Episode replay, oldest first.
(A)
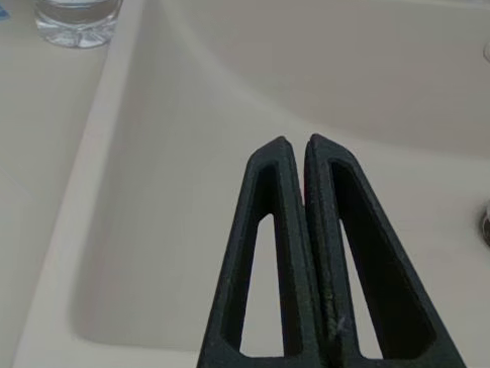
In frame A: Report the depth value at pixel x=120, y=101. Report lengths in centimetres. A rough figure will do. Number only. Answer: 33
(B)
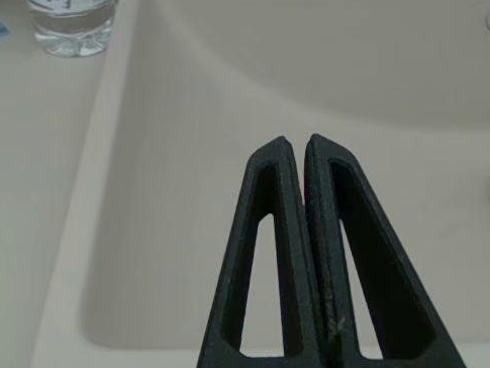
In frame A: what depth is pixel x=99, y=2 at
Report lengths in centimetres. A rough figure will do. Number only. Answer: 46
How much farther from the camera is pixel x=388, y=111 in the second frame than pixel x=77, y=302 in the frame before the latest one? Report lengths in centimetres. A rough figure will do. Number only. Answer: 27
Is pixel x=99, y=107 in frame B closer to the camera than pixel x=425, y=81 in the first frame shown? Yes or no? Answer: Yes.
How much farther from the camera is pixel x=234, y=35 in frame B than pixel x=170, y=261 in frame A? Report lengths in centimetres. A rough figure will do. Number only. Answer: 13
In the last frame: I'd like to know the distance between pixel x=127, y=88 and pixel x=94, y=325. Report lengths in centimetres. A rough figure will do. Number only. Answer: 15
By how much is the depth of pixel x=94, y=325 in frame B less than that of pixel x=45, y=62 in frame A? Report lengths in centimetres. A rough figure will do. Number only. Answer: 21
